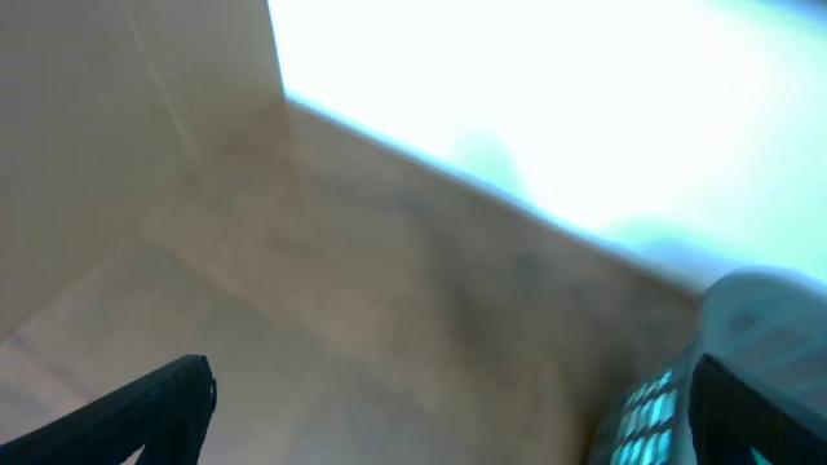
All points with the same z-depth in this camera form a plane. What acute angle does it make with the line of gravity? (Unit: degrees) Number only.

57

